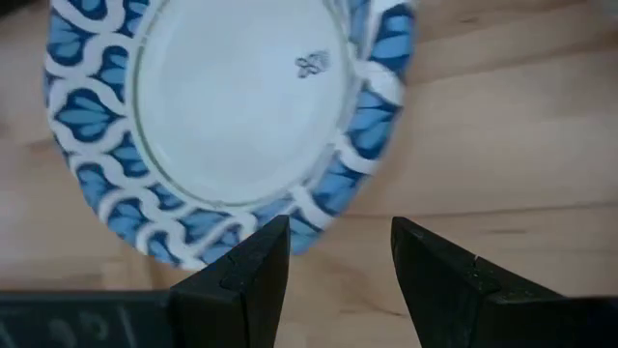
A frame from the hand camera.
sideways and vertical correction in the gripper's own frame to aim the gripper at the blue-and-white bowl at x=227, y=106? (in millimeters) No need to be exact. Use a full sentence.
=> The in-plane displacement from the gripper axis to the blue-and-white bowl at x=227, y=106 amounts to 58 mm left and 30 mm up.
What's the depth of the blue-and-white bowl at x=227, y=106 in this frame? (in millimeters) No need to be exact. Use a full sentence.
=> Measured from the camera, the blue-and-white bowl at x=227, y=106 is 174 mm away.
